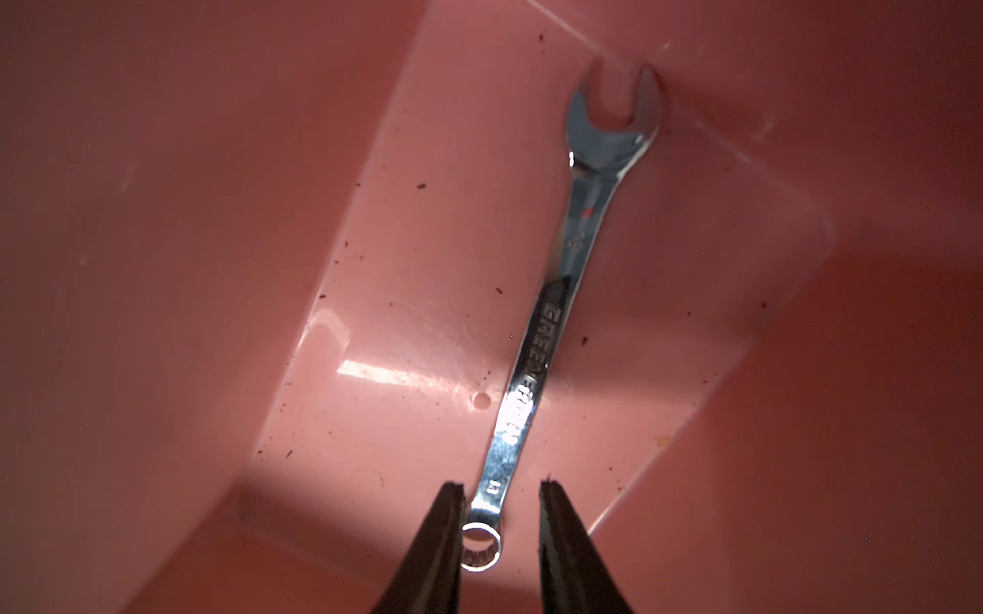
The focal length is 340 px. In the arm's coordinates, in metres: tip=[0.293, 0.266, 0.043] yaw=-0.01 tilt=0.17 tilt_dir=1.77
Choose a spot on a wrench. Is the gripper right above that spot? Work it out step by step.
Wrench: at (605, 154)
Spot straight below the gripper: (496, 418)
Error right in the image ≈ 0.031 m
Error up in the image ≈ 0.086 m
Image right, in the arm's axes = (cos(yaw), sin(yaw)) = (cos(-0.01), sin(-0.01)) = (1.000, -0.010)
Image up, in the arm's axes = (-sin(yaw), cos(yaw)) = (0.010, 1.000)
Move = error right × image right + error up × image up = 0.031 × (1.000, -0.010) + 0.086 × (0.010, 1.000) = (0.032, 0.086) m
Goal = tip + move = (0.293, 0.266) + (0.032, 0.086) = (0.325, 0.352) m
Length of the move = √(0.032² + 0.086²) = 0.092 m
Lined up (within 0.02 m)? 0.092 ≥ 0.02, so no
